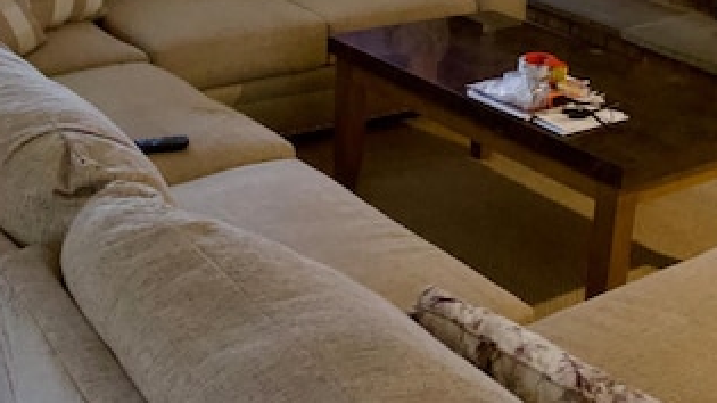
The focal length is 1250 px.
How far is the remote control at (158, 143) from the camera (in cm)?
273.8
